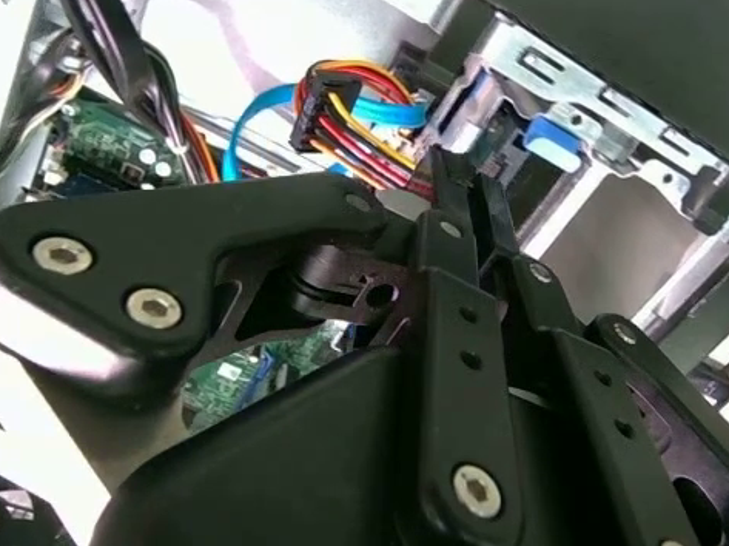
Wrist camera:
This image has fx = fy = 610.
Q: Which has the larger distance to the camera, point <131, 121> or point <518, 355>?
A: point <131, 121>
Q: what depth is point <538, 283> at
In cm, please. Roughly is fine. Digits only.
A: 13
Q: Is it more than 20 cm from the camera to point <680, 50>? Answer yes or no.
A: No
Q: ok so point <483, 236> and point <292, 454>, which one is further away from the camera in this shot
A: point <483, 236>
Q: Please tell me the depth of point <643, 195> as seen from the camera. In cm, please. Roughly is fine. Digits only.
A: 24
